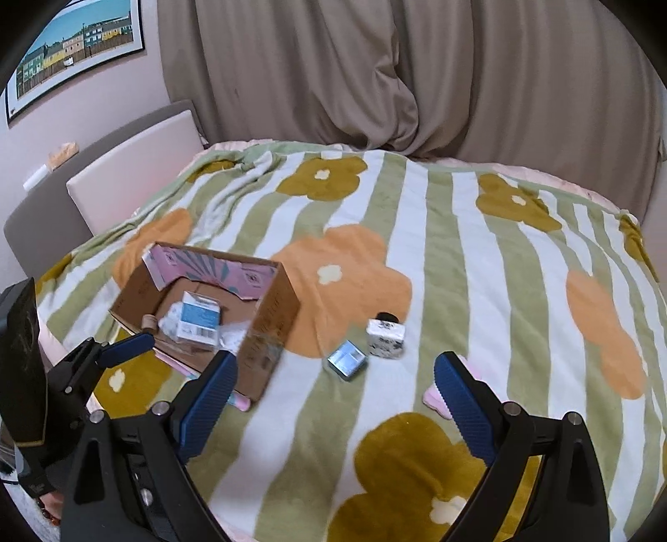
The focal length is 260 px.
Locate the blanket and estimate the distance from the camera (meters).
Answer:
[459, 259], 0.394 meters

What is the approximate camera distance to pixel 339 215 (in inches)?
22.13

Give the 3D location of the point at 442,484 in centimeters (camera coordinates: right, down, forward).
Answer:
(11.1, 20.8, 19.1)

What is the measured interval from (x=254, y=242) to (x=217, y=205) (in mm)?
218

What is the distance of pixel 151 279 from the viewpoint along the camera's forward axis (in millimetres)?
418

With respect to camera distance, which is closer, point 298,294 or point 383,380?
point 383,380

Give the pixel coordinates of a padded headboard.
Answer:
[125,175]

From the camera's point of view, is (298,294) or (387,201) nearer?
(298,294)

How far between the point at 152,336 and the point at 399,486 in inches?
11.05

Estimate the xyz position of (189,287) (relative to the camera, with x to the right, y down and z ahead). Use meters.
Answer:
(-0.296, 0.005, 0.462)

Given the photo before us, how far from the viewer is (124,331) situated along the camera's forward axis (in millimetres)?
416

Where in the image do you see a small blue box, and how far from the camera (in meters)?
(347, 360), 0.310 meters

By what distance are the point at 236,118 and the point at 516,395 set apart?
138.6 centimetres

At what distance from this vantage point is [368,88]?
66.8 cm

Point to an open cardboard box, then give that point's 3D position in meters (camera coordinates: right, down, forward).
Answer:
[271,317], at (-0.081, 0.041, 0.315)

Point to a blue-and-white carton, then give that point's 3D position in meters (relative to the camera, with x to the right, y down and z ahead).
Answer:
(198, 321), at (-0.215, 0.057, 0.361)

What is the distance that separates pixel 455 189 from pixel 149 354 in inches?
31.53

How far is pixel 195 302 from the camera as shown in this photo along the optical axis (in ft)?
1.235

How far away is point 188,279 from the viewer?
0.474 m

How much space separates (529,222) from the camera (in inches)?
17.59

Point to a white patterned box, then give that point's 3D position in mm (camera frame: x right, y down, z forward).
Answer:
(386, 338), at (60, 63, 297)

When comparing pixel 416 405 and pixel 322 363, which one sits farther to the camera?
pixel 322 363

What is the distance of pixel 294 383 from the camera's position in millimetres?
328
